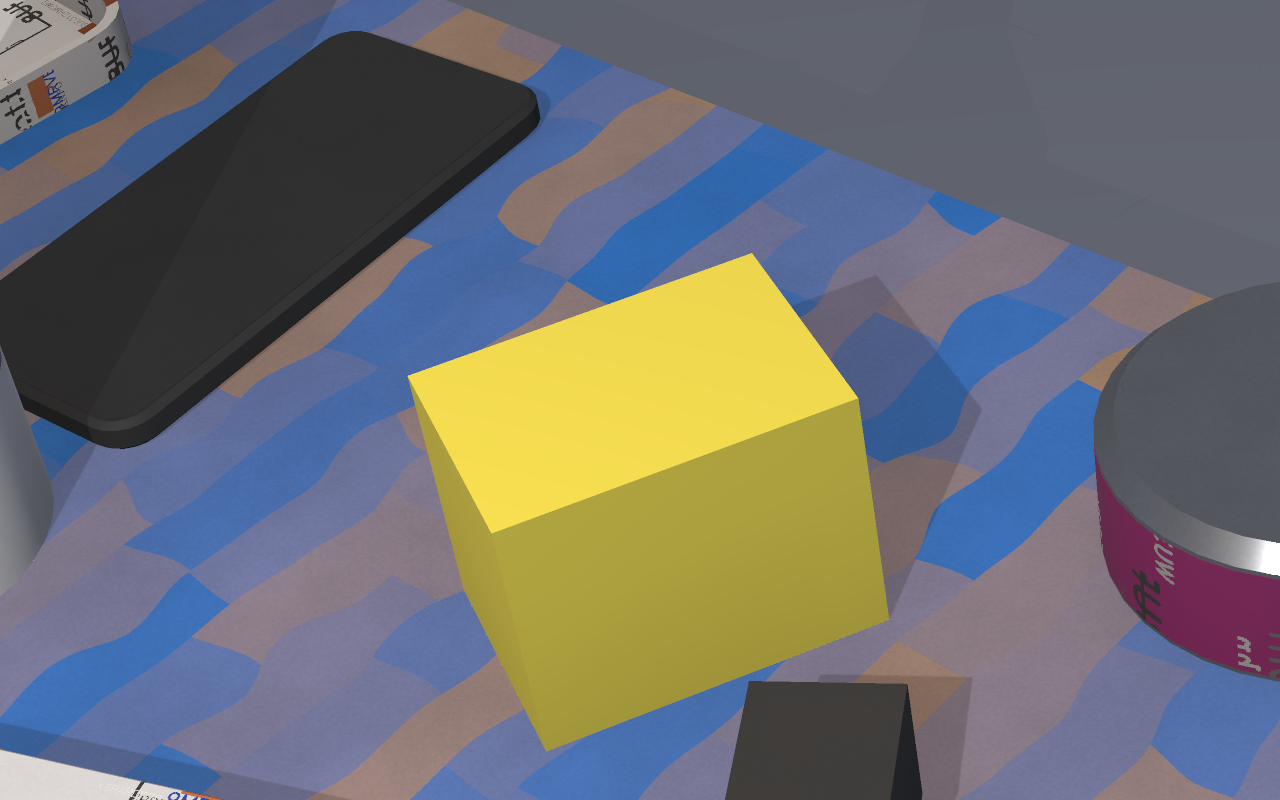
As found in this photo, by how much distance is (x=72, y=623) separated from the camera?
61.8 centimetres

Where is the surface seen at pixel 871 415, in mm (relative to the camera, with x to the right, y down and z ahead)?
(49, 3, 630)

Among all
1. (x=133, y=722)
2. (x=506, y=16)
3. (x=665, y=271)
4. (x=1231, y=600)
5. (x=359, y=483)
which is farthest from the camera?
(x=506, y=16)

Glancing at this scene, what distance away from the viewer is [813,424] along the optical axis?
1.792ft

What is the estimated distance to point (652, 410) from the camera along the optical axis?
1.814ft

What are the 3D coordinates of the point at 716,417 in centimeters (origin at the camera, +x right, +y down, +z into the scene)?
(1.4, 0.3, 54.9)

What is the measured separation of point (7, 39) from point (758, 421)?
0.33m

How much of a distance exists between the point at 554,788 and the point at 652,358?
0.08 meters

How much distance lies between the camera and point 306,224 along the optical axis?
702 mm

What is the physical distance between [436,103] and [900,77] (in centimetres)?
149.3

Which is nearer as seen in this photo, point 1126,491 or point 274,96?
point 1126,491

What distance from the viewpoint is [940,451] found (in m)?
0.62

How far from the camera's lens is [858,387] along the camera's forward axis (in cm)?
63.8

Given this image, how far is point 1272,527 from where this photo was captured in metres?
0.54

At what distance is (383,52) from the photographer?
0.76 m

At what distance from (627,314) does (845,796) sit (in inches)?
4.47

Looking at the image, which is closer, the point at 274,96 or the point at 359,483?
the point at 359,483
